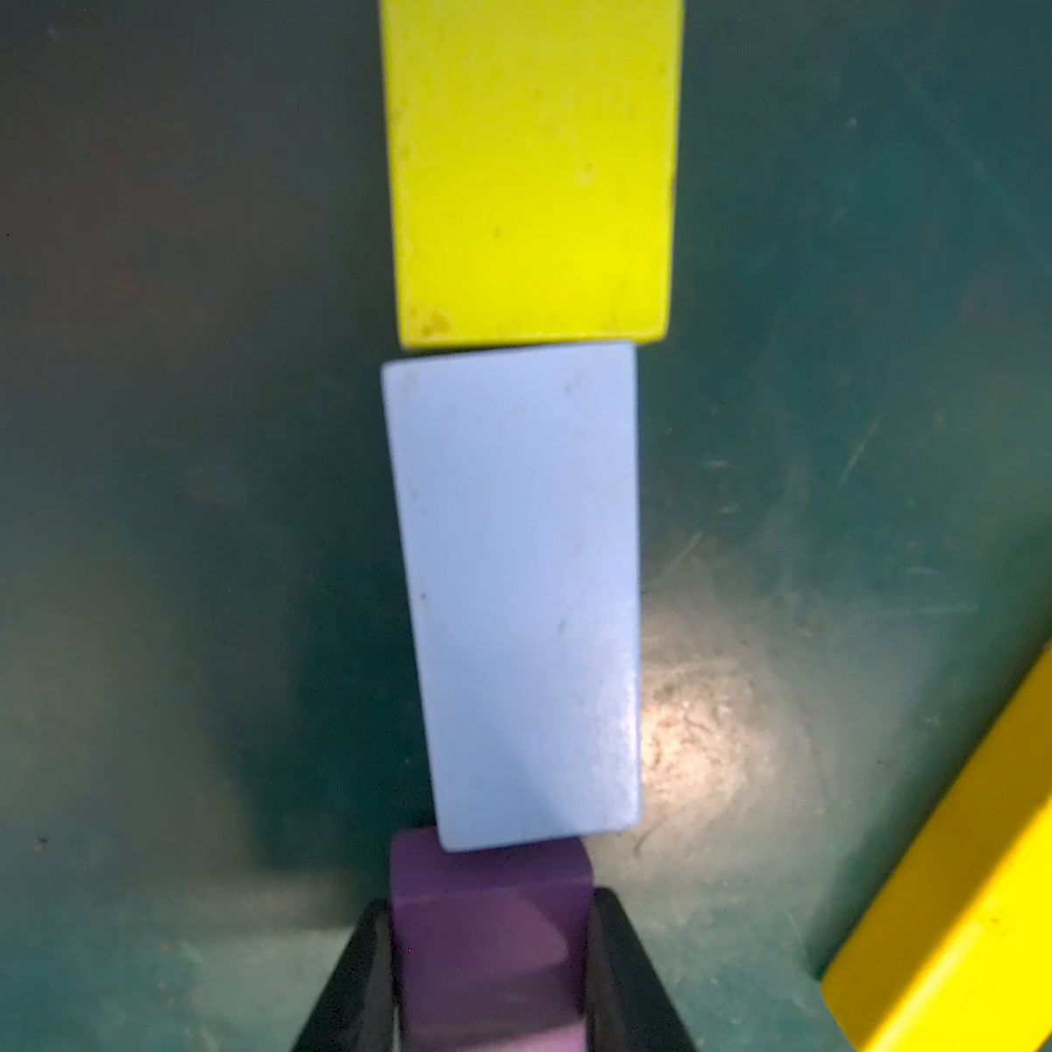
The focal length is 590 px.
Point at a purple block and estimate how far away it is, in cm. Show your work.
Position in the image: (488, 911)
Opposite edges: (394, 940), (586, 940)
Size in the image = 586 - 394 = 192 px
True size: about 2.7 cm
Distance from the camera = focal length * true size / size in the image = 590 * 2.7 / 192 = 8.3 cm
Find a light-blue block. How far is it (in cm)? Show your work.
Position in the image: (511, 429)
Opposite edges: (506, 350), (553, 838)
Size in the image = sqrt((553 - 506)^2 + (838 - 350)^2) = 490 px
True size: about 6.0 cm
Distance from the camera = focal length * true size / size in the image = 590 * 6.0 / 490 = 7.2 cm
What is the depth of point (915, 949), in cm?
9.7
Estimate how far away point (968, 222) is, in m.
0.077
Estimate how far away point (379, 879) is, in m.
0.098
